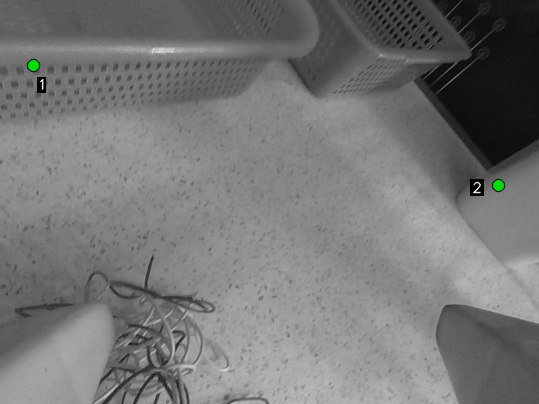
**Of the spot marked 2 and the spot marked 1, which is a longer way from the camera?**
The spot marked 2 is deeper.

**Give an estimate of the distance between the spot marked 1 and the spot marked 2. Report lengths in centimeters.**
About 47.2 cm.

